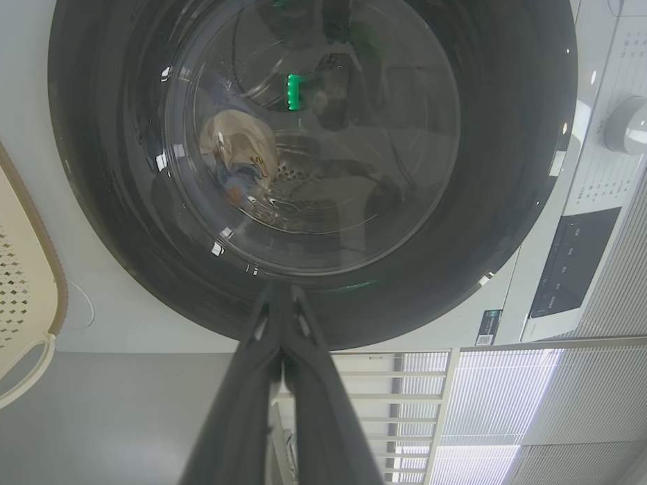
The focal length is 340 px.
**What's the length of the vector from the spot at [101, 448] to the spot at [73, 63]?
[A] 732 mm
[B] 438 mm**
A

**So how far away from us is the spot at [166, 192] in this picture?
[A] 356 mm
[B] 674 mm**
A

**Please tell me whether the spot at [575, 68] or the spot at [101, 448] is farther from the camera.
[A] the spot at [575, 68]
[B] the spot at [101, 448]**
B

**Out of the spot at [56, 39] and the spot at [97, 411], which is closer in?
[A] the spot at [97, 411]
[B] the spot at [56, 39]**
B

**Could you check which is nearer to the camera, the spot at [73, 63] or the spot at [356, 330]?
[A] the spot at [356, 330]
[B] the spot at [73, 63]**
B

**Report the point-to-point distance between the spot at [97, 411] and the spot at [575, 68].
[A] 381 mm
[B] 587 mm
[C] 903 mm
[D] 1390 mm**
C

